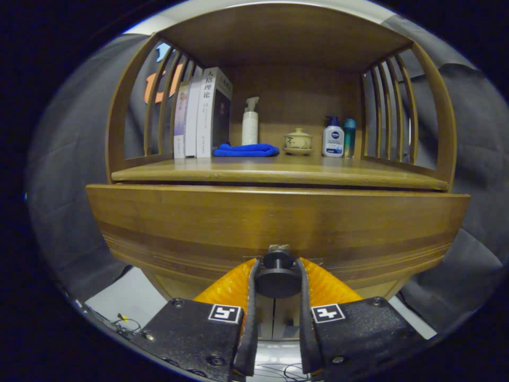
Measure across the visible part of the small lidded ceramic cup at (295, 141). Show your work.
True span ≈ 6.9 cm
Endpoints: (284, 141), (311, 141)
Span in pixels = 311 - 284 = 27 px
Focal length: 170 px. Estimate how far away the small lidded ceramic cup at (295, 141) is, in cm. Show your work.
Distance = focal length × true span / span in pixels = 170 × 6.9 / 27 = 43.4 cm
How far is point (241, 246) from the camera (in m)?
0.14
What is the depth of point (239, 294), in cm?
8.2
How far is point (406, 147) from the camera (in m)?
0.28
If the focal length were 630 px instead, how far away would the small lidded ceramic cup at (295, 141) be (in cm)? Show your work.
Distance = focal length × true span / span in pixels = 630 × 6.9 / 27 = 161.0 cm
